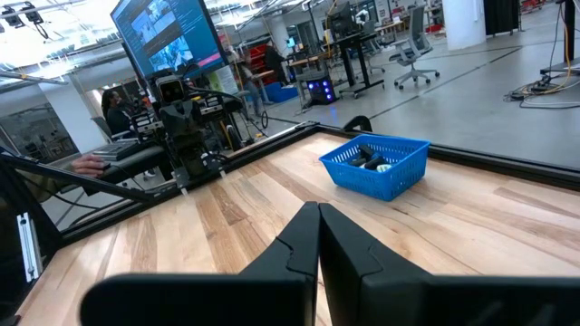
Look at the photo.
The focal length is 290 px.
the large screen at pixel column 168, row 36 depth (from camera): 1.14 m
the surface at column 151, row 18 depth: 1.16 m
the surface at column 23, row 77 camera range: 3.93 m
range to the person at pixel column 113, row 107: 3.33 m
dist the large screen at pixel column 168, row 36 to the surface at column 23, row 77: 4.25 m
depth to the surface at column 457, row 183: 0.43 m
front-most of the surface at column 565, row 65, the surface at column 31, row 87: the surface at column 565, row 65
